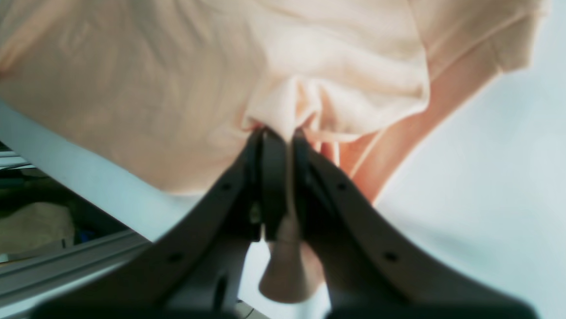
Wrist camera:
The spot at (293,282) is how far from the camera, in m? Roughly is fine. 0.10m or so.
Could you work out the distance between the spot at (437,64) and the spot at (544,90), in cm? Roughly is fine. It's about 4cm.
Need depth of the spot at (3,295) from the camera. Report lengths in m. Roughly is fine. Approximately 0.21m.
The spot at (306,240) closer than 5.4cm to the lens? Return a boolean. false
